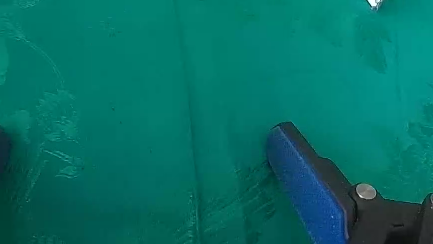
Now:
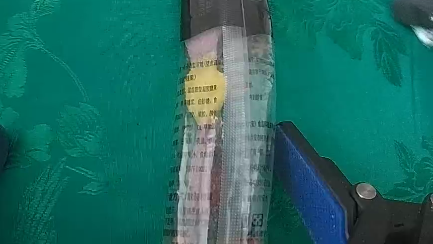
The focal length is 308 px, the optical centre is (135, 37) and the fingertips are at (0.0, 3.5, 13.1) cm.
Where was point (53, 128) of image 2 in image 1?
[32, 114]
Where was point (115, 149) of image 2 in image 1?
[92, 134]
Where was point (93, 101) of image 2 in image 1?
[71, 88]
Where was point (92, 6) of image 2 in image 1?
out of view
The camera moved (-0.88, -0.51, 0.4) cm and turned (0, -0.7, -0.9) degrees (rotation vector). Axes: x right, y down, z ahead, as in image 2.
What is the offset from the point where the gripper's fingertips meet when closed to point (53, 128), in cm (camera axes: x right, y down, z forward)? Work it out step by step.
Same point in image 1: (32, 114)
Lens distortion: too large to triangulate
Depth ≈ 11.5 cm
Right of the camera ≈ -3.2 cm
Down from the camera ≈ 3.6 cm
From the fingertips = (right, down, depth) - fingertips = (-3.2, 3.6, 11.5) - (0.0, 3.5, 13.1) = (-3.2, 0.1, -1.6) cm
Would the fingertips close on that exact spot? maybe
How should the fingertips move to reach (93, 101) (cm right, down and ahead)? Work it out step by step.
Same point in image 1: (71, 88)
Lens distortion: small
Without the rotation = (71, 88) rotated by (0, 0.7, 0.9) degrees = (74, 87)
Shift in x = 74 - 93 = -19 px
Pixels from centre = 74 - 135 = -61 px
Depth = (focal length · move right - pixels from centre · move ahead) / shift = (308 · (-0.88) - (-61) · 0.4) / (-19) = (-271.04 - (-24.4)) / (-19) = -246.64 / (-19) = 13.0 cm
Right of the camera = (x - centre x) · depth / focal length = (93 - 135) · 13.0 / 308 = -1.8 cm
Down from the camera = (y - centre y) · depth / focal length = (101 - 37) · 13.0 / 308 = 2.7 cm
From the fingertips = (right, down, depth) - fingertips = (-1.8, 2.7, 13.0) - (0.0, 3.5, 13.1) = (-1.8, -0.8, -0.1) cm
Would the fingertips close on that exact spot? yes
